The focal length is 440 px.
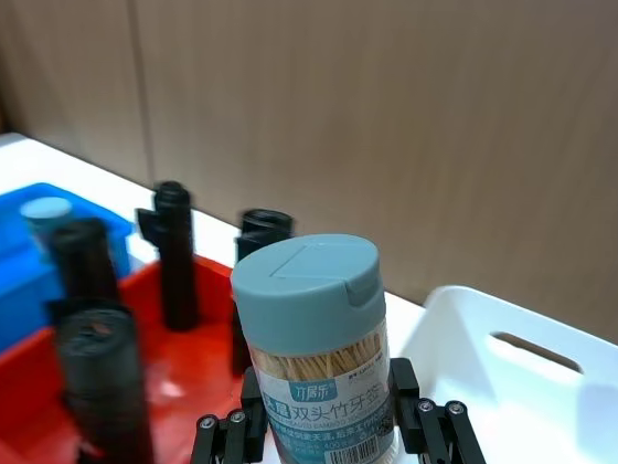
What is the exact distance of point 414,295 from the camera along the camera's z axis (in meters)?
0.537

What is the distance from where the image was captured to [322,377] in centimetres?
11.8

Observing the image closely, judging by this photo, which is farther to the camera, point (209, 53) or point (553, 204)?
point (209, 53)

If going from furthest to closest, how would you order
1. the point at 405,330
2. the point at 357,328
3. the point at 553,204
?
the point at 405,330, the point at 553,204, the point at 357,328

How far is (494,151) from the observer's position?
1.359 ft

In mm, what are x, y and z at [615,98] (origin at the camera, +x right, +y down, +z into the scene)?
(248, -108, 346)

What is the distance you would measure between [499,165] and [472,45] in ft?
0.370

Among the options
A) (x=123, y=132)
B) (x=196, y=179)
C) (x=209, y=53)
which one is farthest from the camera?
(x=123, y=132)

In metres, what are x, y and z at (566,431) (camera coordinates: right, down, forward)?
(0.230, 0.178, 0.375)

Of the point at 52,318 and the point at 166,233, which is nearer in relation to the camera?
the point at 52,318

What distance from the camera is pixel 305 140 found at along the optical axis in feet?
1.721

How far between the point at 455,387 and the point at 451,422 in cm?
32.4

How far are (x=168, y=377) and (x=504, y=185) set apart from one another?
37.5 centimetres

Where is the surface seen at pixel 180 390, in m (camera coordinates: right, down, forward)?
(-0.119, 0.147, 0.401)

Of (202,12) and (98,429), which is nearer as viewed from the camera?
(98,429)

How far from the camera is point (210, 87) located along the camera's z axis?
0.565m

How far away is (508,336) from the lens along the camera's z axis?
1.590ft

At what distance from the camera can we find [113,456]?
0.275 meters

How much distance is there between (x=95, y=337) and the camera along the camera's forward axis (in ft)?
0.786

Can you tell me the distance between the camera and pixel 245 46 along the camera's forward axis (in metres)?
0.512

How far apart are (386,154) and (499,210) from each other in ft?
0.431

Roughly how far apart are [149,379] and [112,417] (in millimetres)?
160

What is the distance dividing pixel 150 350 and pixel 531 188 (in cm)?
40.6
